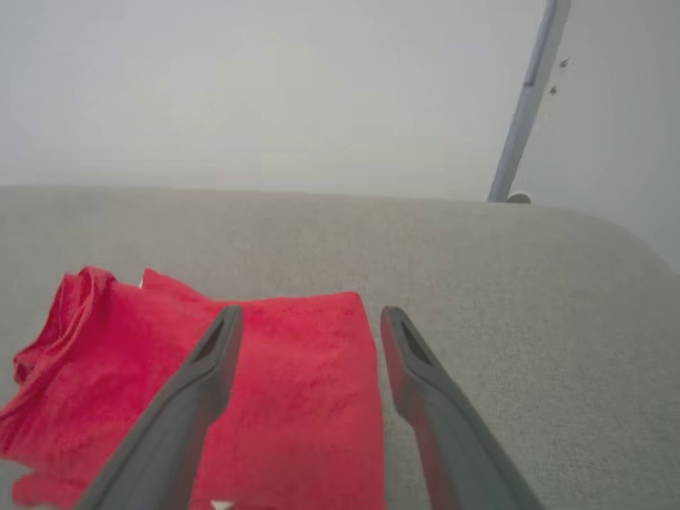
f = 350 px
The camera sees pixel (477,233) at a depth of 39 centimeters.
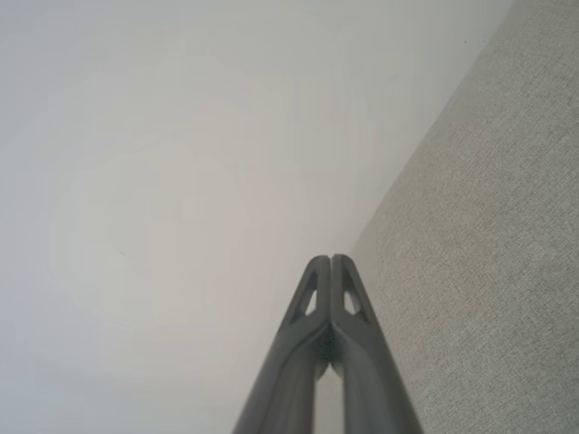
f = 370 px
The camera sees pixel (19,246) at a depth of 72 centimeters.
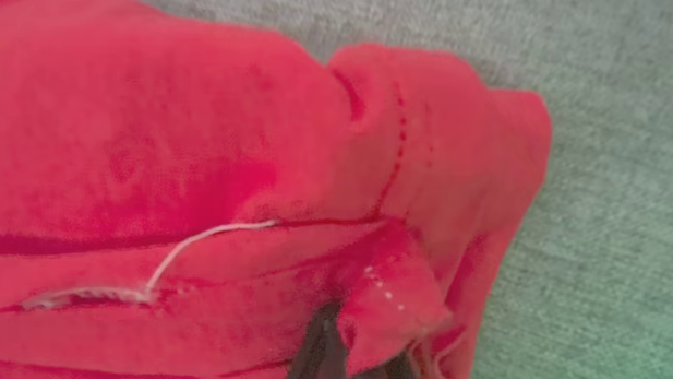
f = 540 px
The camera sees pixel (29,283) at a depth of 10 centimeters.
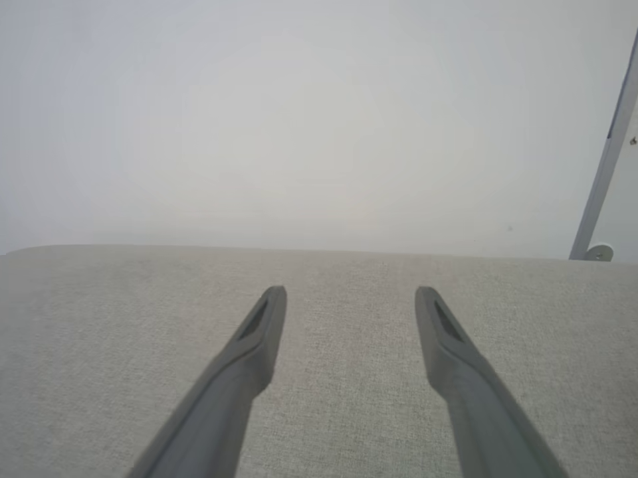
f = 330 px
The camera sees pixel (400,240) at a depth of 58 centimeters.
